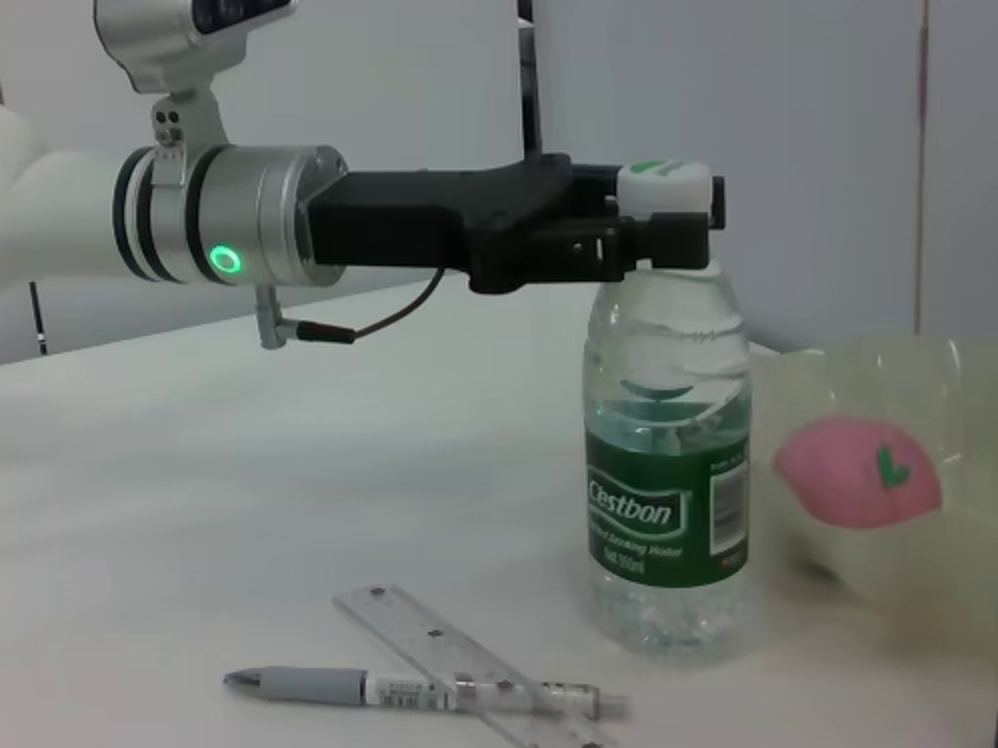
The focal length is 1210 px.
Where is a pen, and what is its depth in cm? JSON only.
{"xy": [277, 683], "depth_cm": 45.2}
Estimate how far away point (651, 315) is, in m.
0.433
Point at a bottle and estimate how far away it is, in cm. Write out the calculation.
Pixel: (669, 357)
Edge pixels: (668, 271), (668, 653)
Size in the image = 653 - 271 = 382 px
Actual size ≈ 14.6 cm
Depth = focal length · actual size / size in the image = 1210 · 14.6 / 382 = 46.2 cm
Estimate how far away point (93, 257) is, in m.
0.505
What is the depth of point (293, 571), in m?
0.548
